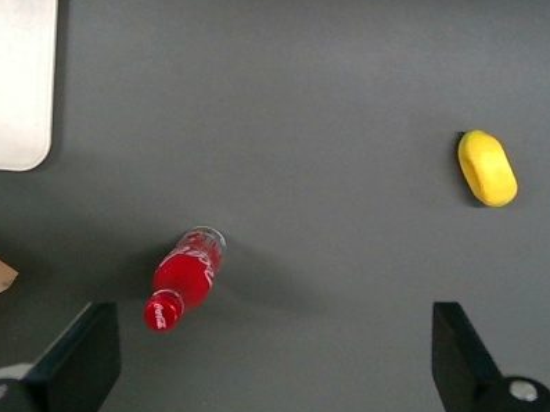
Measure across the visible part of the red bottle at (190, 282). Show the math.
Actual span ≈ 5.2 cm
Opposite edges: (158, 266), (208, 292)
Span in the image = √((208 - 158)² + (292 - 266)²) = 56 px
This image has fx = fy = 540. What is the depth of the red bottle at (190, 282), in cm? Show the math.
Distance = focal length × actual span / span in the image = 540 × 5.2 / 56 = 50.1 cm
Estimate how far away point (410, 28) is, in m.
0.60
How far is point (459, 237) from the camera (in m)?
0.62
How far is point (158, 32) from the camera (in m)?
0.60
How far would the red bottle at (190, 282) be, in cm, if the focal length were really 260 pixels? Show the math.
Distance = focal length × actual span / span in the image = 260 × 5.2 / 56 = 24.1 cm
